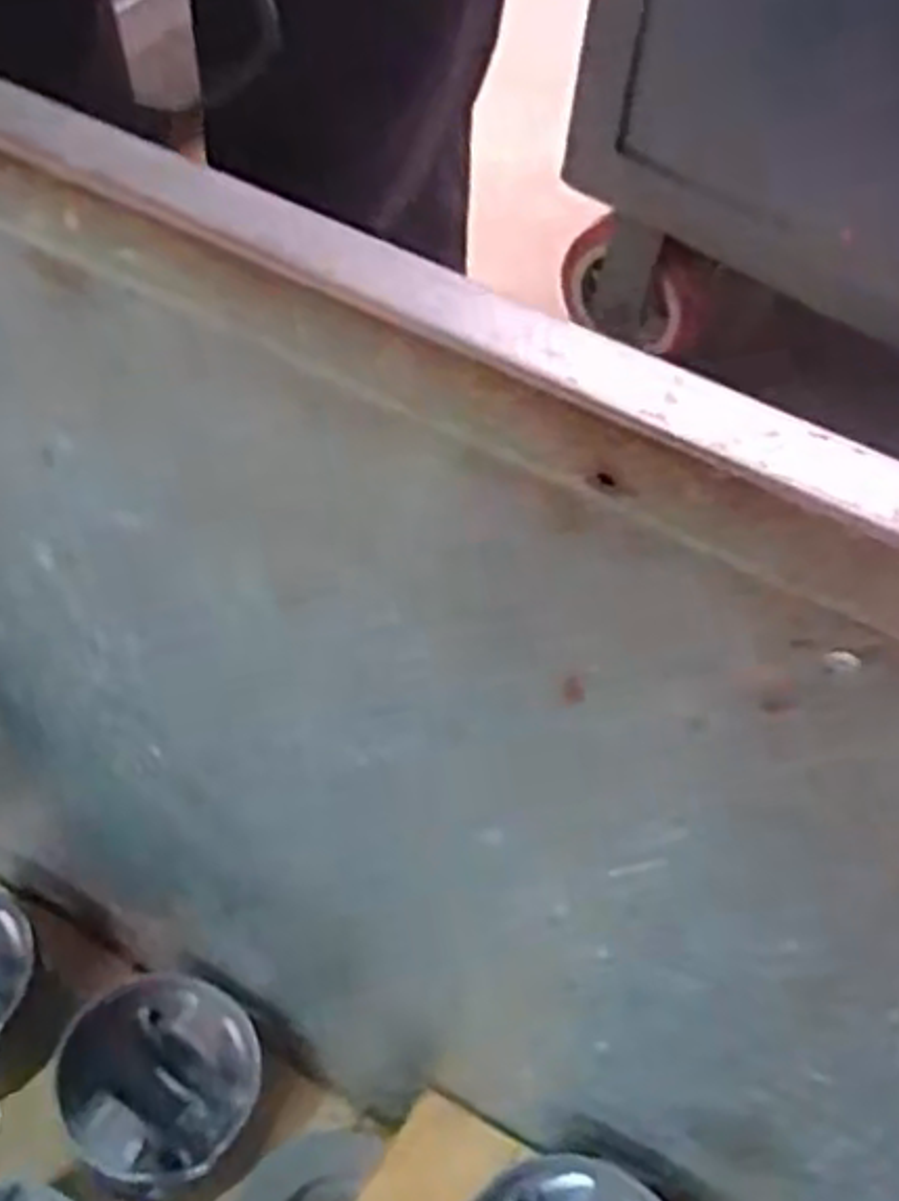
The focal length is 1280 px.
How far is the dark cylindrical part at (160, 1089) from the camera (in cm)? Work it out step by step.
Edges: (160, 972), (160, 1200)
Actual span ≈ 10.9 cm
Apparent span = 1200 − 972 = 228 px
Depth = focal length × actual span ÷ apparent span = 1280 × 10.9 ÷ 228 = 61.2 cm
